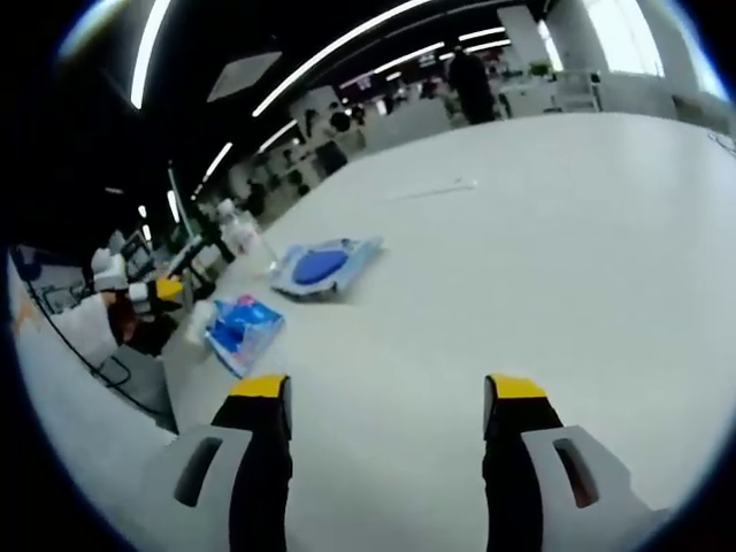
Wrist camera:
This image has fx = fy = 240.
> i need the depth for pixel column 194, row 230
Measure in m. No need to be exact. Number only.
0.58
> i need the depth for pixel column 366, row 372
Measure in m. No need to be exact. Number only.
0.20
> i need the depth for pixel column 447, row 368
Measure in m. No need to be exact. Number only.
0.17
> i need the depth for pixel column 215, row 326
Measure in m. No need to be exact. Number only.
0.31
